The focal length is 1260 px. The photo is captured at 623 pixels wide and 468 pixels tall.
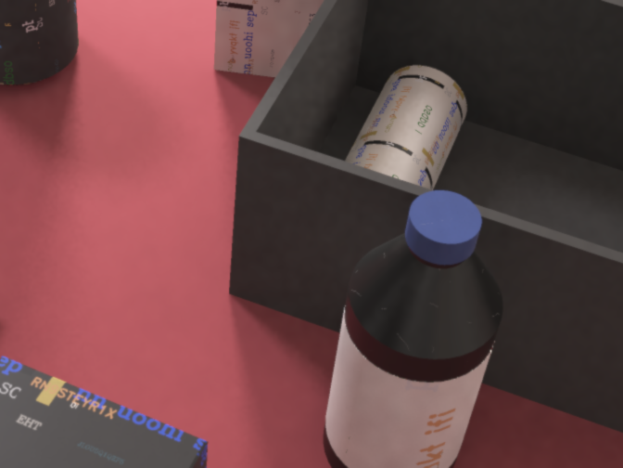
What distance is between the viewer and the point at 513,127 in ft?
2.610

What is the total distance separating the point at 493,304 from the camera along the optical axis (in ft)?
1.780

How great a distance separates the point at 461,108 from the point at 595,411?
20.6 centimetres

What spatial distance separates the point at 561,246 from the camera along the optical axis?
58.1 cm

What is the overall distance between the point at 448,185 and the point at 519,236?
0.597 feet

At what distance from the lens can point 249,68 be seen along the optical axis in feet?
2.679

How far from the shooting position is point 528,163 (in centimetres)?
78.4

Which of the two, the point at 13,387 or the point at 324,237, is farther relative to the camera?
the point at 324,237

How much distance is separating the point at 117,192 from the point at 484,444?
260 mm

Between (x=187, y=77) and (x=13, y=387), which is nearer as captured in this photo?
(x=13, y=387)

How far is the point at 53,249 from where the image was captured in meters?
0.706

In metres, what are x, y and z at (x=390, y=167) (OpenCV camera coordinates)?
(0.044, -0.037, 0.695)

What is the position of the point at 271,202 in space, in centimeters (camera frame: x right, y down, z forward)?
(-2.0, -1.6, 63.2)

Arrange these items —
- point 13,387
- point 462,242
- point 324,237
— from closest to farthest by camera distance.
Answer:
point 13,387, point 462,242, point 324,237

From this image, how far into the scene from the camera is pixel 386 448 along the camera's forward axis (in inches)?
22.97

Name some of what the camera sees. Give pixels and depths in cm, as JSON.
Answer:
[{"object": "bottle", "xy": [413, 343], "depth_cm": 52.9}]

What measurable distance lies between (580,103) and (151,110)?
0.873ft

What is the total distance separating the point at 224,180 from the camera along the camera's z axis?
2.475 feet
